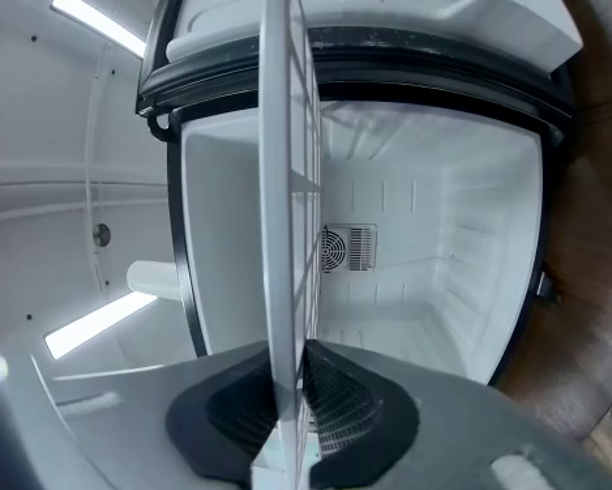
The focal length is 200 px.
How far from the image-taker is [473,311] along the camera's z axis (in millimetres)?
255

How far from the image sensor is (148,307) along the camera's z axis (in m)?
2.033

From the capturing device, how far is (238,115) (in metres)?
0.163

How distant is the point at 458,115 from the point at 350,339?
394 millimetres

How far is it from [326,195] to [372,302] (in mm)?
240

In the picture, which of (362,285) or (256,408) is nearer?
(256,408)

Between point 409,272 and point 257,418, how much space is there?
15.27 inches

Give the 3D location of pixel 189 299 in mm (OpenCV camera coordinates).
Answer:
(-141, 67, 214)

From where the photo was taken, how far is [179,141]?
17.5 cm

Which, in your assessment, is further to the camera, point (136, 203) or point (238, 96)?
point (136, 203)

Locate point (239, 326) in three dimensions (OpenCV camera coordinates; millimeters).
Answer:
(-107, 132, 296)

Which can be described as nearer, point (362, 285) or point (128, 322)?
point (362, 285)

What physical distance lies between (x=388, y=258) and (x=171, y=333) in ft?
10.416

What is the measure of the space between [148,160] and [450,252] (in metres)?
3.105

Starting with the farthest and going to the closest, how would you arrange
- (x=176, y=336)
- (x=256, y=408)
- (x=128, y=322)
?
(x=176, y=336), (x=128, y=322), (x=256, y=408)

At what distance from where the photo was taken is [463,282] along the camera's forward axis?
0.287 meters

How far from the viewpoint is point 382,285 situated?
38.9cm

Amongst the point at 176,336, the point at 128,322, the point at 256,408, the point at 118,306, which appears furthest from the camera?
the point at 176,336

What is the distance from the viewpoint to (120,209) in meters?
1.759

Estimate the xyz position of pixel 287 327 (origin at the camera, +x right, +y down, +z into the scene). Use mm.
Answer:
(-7, 31, 71)

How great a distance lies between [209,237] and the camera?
22.6 centimetres

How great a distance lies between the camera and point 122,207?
5.826ft

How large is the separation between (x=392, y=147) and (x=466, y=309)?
11.22 inches
